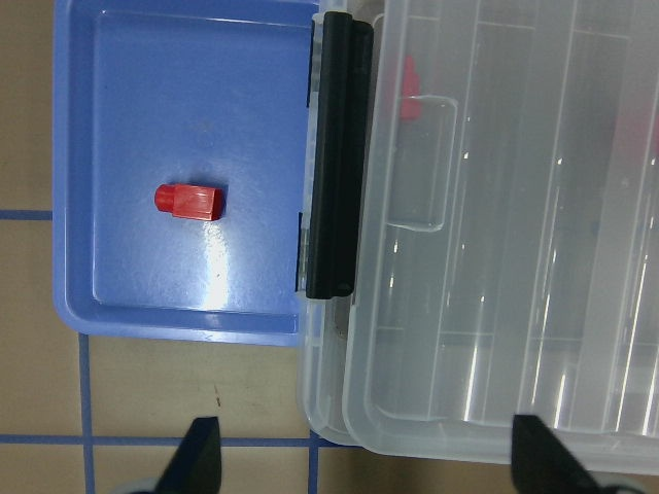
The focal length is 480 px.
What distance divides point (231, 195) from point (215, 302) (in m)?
0.110

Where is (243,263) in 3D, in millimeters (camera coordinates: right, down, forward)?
(-91, 18, 481)

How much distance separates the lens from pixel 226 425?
1.648ft

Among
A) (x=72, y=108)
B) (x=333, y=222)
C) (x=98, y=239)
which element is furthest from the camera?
(x=98, y=239)

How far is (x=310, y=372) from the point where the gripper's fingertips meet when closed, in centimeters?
16.5

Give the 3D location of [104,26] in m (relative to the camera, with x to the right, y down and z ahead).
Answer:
(-0.217, -0.208, 0.449)

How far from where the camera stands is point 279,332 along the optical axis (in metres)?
0.470

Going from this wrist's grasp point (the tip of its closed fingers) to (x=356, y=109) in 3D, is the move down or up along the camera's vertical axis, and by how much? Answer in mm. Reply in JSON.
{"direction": "up", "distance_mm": 146}

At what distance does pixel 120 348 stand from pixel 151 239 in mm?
119

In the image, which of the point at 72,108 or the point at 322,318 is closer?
the point at 322,318

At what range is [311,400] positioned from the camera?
32.3cm

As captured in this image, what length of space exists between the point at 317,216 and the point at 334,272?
3.8 centimetres

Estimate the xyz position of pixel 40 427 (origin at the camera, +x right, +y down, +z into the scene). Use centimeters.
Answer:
(-30.8, 19.1, 49.8)

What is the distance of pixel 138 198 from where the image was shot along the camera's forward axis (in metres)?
0.470

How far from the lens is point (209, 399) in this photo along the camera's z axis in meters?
0.498

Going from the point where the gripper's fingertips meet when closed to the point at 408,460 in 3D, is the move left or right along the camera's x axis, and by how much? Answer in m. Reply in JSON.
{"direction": "right", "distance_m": 0.068}

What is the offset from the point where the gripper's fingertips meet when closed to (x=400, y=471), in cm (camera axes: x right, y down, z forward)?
(5.9, 18.5, 35.3)

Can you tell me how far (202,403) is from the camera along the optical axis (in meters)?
0.499

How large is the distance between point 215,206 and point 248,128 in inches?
3.27

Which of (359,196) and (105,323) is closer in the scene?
(359,196)

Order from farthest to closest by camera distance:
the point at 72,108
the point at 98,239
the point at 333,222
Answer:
the point at 98,239, the point at 72,108, the point at 333,222

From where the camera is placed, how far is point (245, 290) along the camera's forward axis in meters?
0.484

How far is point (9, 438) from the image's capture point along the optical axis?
49.9cm

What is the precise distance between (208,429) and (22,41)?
478 mm

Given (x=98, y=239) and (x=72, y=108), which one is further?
(x=98, y=239)

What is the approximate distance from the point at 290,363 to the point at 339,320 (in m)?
0.193

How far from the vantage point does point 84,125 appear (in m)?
0.454
